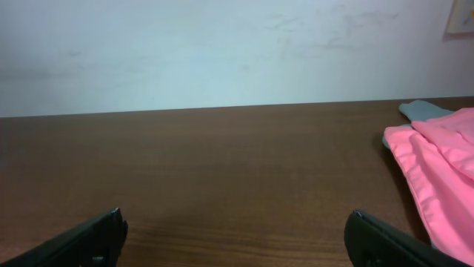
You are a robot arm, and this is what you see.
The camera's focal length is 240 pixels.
What is the depth gap between the gripper fingertips and the cloth at (x=432, y=145), along the approach direction only in cm? Round it. Answer: about 23 centimeters
Is the cloth at (x=432, y=145) sitting left or right of the fingertips? Answer: right
